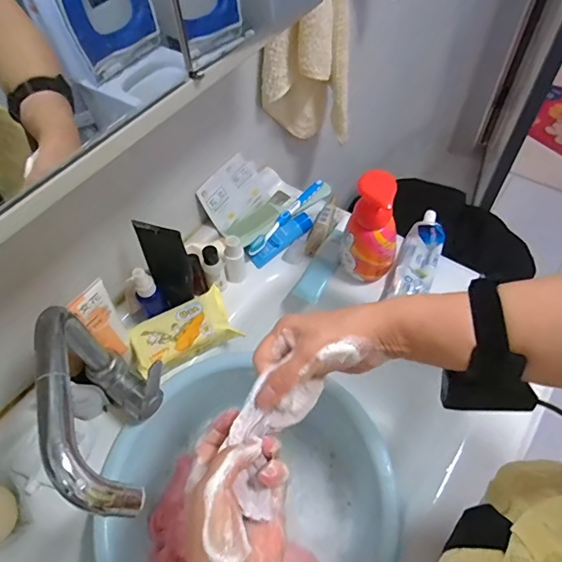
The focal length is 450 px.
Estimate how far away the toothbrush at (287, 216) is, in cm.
67.2
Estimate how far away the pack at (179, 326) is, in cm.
56.4
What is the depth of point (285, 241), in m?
0.65
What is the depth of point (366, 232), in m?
0.54
